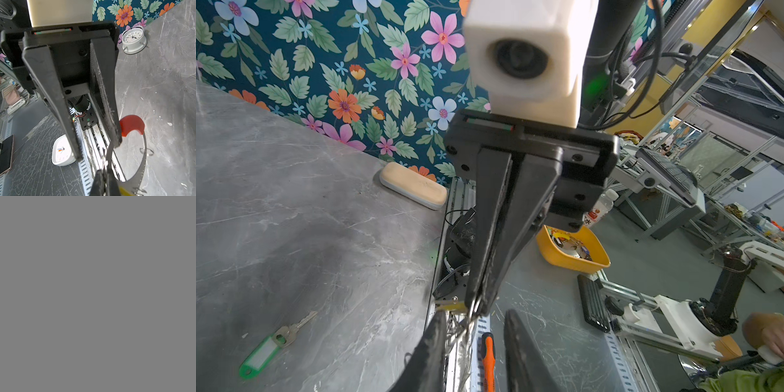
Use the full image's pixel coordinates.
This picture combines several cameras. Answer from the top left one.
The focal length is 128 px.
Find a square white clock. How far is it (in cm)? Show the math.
Location: (61, 152)
Endpoints: (55, 140), (65, 165)
Span in pixels = √((65 - 55)² + (165 - 140)²) = 27 px
Physical span ≈ 9.3 cm
Depth = focal length · physical span / span in pixels = 128 · 9.3 / 27 = 44.1 cm
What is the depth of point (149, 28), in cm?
66.5
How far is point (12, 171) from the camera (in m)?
0.528
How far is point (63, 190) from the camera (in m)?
0.407
